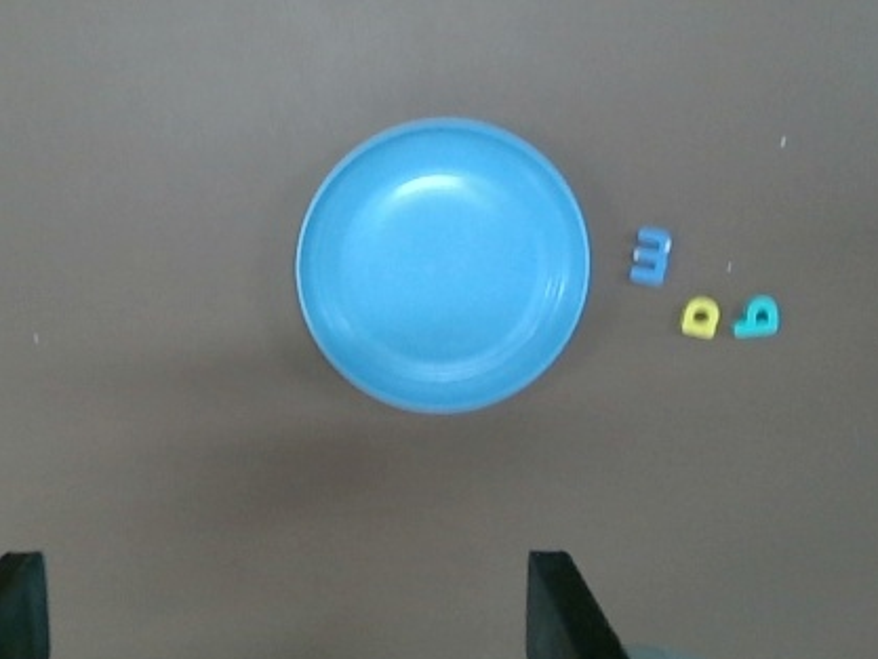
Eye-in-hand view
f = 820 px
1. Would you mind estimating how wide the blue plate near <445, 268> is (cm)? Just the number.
19.5
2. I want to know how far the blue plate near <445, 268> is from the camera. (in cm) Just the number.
56.6
